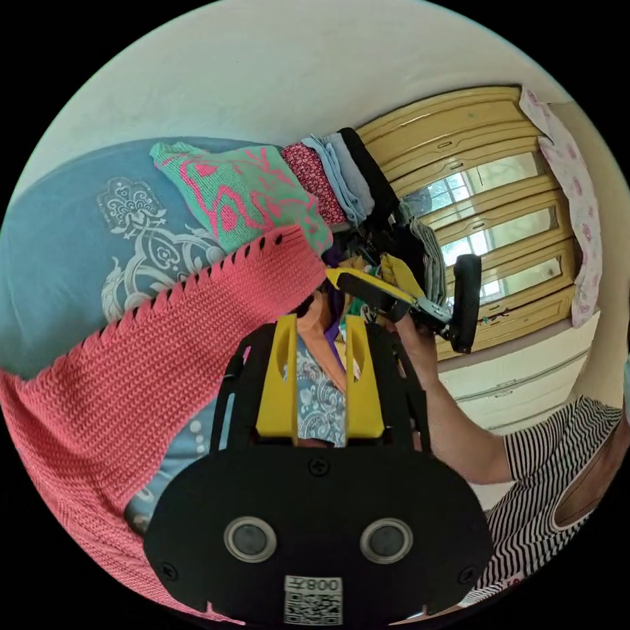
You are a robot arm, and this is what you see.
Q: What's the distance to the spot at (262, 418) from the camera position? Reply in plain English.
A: From the lens, the spot at (262, 418) is about 0.064 m away.
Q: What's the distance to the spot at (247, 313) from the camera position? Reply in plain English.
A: From the lens, the spot at (247, 313) is about 0.273 m away.
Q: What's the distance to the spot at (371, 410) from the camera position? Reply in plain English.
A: From the lens, the spot at (371, 410) is about 0.066 m away.
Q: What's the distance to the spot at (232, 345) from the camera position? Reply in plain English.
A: From the lens, the spot at (232, 345) is about 0.244 m away.
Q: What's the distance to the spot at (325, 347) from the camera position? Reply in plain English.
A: From the lens, the spot at (325, 347) is about 0.349 m away.
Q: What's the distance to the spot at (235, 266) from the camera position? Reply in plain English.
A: From the lens, the spot at (235, 266) is about 0.252 m away.
